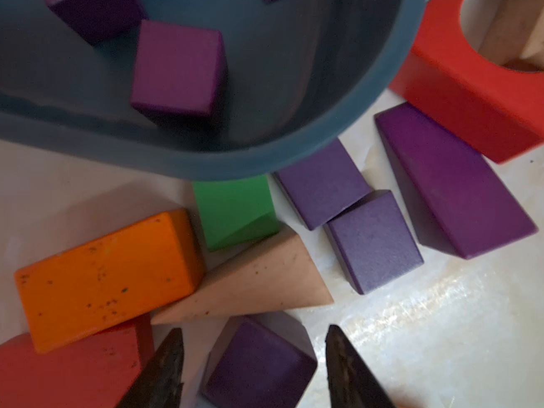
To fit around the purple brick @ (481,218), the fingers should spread 2.8 centimeters.
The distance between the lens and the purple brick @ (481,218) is 10.4 centimeters.
